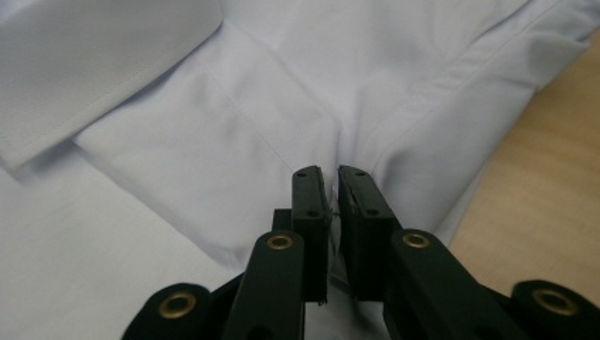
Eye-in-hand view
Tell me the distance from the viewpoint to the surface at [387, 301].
7.5 cm
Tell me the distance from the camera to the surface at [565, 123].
13.0 cm
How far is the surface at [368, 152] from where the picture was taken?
10.9 cm
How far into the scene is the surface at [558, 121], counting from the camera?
13.1 cm
